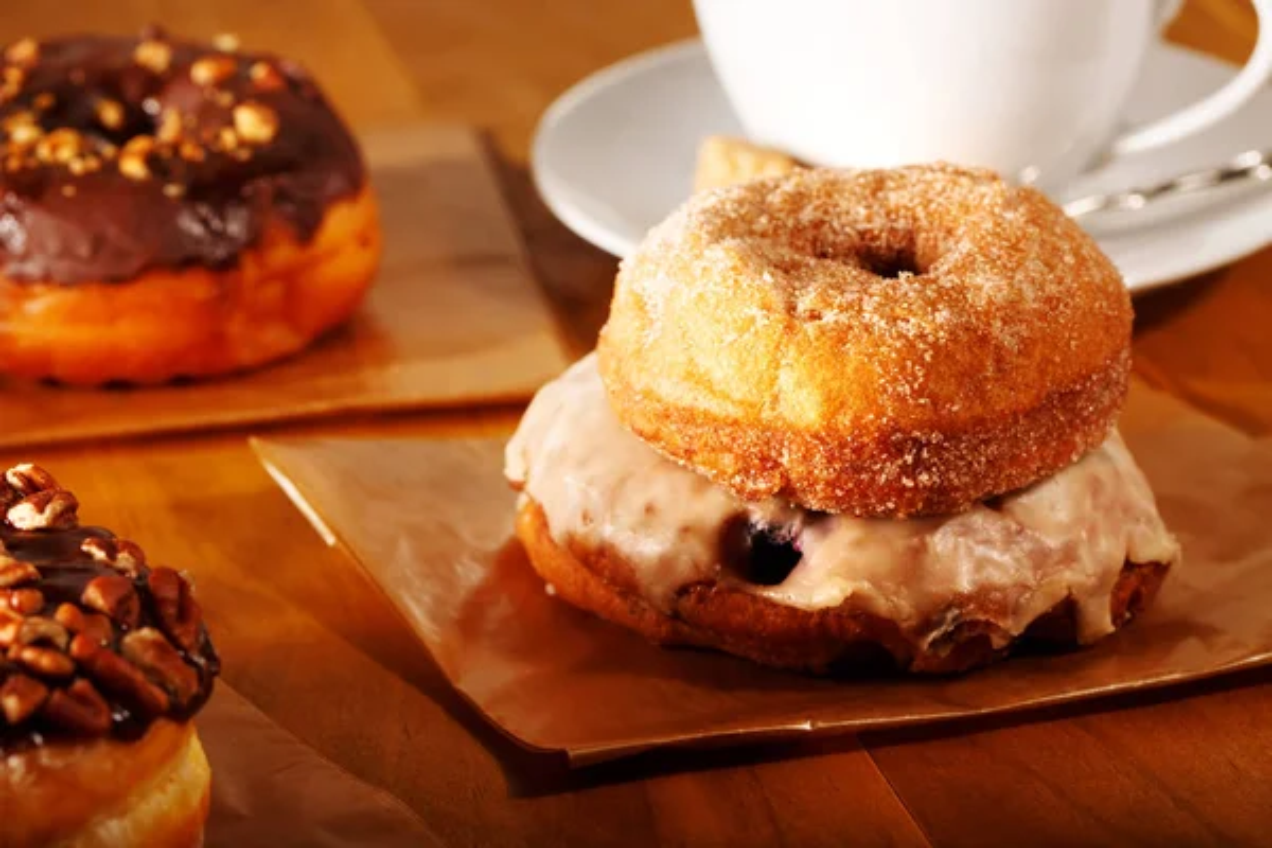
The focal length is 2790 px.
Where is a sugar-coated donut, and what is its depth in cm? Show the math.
Pixel: (870, 340)
Opposite edges: (603, 336), (1128, 340)
Size in the image = sqrt((1128 - 603)^2 + (340 - 336)^2) = 525 px
Real size ≈ 8.2 cm
Distance from the camera = focal length * real size / size in the image = 2790 * 8.2 / 525 = 43.6 cm
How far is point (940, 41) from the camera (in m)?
0.547
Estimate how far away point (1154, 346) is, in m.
0.566
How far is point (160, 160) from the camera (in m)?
0.561
